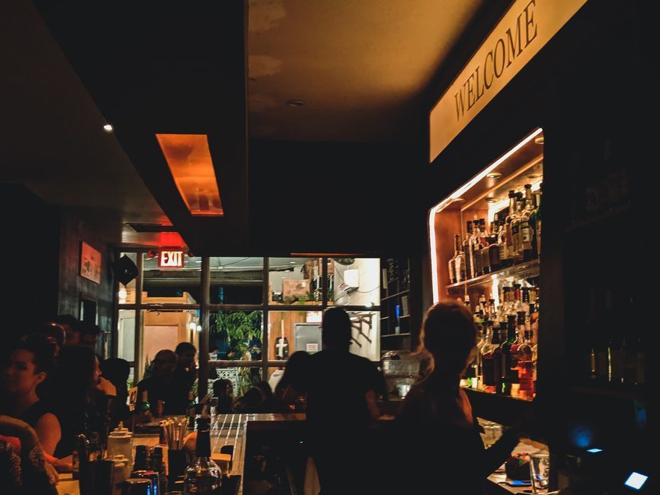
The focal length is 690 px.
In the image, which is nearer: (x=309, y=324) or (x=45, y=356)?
(x=45, y=356)

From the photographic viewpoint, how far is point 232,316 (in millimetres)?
10571

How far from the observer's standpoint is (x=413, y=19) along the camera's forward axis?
3.74 metres

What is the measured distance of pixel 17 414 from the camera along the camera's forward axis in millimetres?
3347

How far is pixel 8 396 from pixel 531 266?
2624 mm

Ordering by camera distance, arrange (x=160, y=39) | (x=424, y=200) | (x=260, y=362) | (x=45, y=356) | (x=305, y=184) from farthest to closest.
(x=260, y=362) > (x=305, y=184) > (x=424, y=200) > (x=45, y=356) > (x=160, y=39)

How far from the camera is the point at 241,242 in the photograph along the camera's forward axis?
5802 millimetres

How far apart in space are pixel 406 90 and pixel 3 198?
484 cm

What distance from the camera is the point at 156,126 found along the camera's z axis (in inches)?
110

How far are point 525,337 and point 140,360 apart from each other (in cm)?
857

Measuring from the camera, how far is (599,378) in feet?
8.36

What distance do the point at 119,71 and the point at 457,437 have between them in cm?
166

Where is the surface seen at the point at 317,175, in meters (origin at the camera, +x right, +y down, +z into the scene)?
(-0.11, -0.63, 6.03)

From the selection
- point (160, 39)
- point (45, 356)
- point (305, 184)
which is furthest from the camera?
point (305, 184)

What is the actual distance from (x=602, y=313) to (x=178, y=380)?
4.61m

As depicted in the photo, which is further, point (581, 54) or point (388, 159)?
point (388, 159)

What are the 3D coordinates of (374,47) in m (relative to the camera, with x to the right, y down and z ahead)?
(0.26, -1.16, 4.09)

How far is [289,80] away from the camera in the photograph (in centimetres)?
458

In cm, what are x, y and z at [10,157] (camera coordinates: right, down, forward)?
(-283, -79, 608)

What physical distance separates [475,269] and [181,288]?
24.6 feet

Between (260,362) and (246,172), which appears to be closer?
(246,172)

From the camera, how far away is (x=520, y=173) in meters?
3.75

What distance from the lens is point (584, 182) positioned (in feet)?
8.85
